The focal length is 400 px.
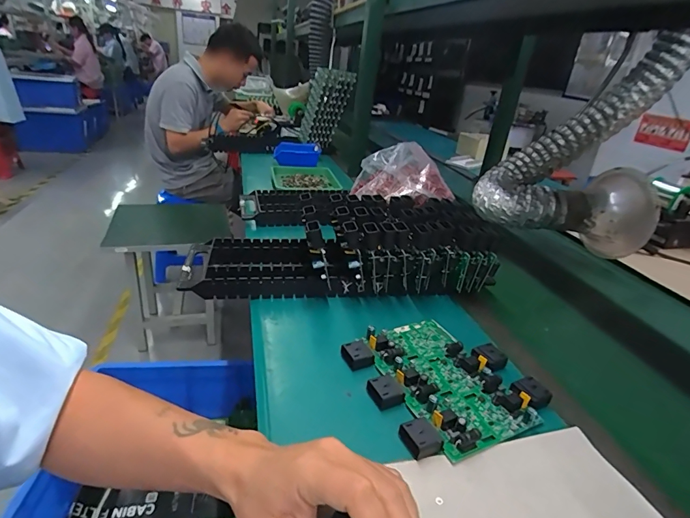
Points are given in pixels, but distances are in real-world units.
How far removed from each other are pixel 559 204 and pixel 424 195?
0.249m

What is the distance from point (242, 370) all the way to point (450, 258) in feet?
2.126

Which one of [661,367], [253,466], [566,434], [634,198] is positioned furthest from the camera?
[634,198]

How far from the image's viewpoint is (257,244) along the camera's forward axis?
659 millimetres

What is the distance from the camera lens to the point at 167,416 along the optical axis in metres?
0.338

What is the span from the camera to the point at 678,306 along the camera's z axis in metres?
0.689

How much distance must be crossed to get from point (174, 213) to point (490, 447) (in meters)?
1.443

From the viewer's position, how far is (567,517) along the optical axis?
0.321 meters

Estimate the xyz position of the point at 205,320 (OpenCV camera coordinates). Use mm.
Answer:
(-537, 236, 1546)

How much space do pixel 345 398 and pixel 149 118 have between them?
63.62 inches

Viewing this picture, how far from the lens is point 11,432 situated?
0.975 ft

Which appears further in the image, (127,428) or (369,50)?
(369,50)

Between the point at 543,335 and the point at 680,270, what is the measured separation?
1.685 ft

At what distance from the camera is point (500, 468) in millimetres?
356

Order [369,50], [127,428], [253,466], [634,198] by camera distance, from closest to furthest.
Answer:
[253,466] → [127,428] → [634,198] → [369,50]

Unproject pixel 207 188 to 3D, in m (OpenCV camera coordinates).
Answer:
(-0.620, -0.320, 1.820)

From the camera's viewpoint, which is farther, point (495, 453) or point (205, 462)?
point (495, 453)

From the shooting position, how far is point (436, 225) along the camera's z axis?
58.2cm

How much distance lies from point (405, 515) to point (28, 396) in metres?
0.290

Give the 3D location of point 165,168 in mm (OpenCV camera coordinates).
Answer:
(-783, -395, 1762)

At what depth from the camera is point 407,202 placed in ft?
2.157

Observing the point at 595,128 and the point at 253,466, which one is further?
the point at 595,128

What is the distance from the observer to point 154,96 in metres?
1.609
